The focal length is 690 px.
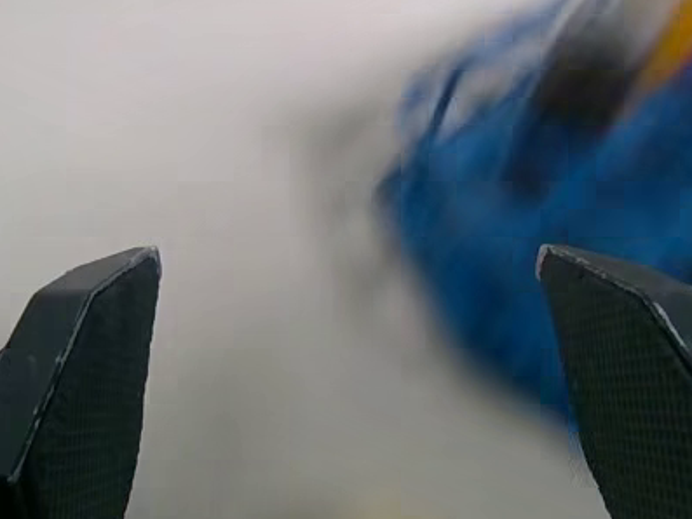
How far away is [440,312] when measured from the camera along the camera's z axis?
0.739 feet

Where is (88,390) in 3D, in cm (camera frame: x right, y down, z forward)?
(-2.7, 1.4, 7.1)

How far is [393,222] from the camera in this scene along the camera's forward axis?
253mm

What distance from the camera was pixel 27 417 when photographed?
0.061 m

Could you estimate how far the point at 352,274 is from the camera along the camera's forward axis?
23.5 cm

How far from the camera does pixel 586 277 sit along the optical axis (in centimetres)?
9.2

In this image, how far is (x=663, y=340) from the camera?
74 millimetres

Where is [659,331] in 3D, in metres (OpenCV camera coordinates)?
(0.033, 0.007, 0.075)

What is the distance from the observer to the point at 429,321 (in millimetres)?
227

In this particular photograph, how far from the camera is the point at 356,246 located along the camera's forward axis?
24.5cm

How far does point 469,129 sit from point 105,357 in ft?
0.600

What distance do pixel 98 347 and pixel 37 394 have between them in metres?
0.012

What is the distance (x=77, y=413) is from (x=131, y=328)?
21mm

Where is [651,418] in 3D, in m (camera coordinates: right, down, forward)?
(0.033, 0.017, 0.077)

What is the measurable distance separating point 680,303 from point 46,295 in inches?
2.76

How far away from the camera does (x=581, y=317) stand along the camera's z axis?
0.306 feet
